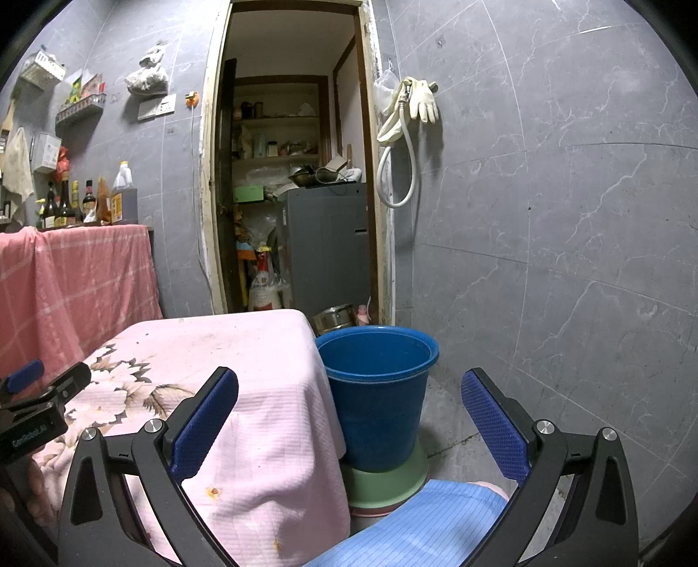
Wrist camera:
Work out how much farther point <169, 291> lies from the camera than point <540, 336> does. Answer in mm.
333mm.
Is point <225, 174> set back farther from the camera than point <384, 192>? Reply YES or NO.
YES.
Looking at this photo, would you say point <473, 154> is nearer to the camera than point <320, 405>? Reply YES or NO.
NO.
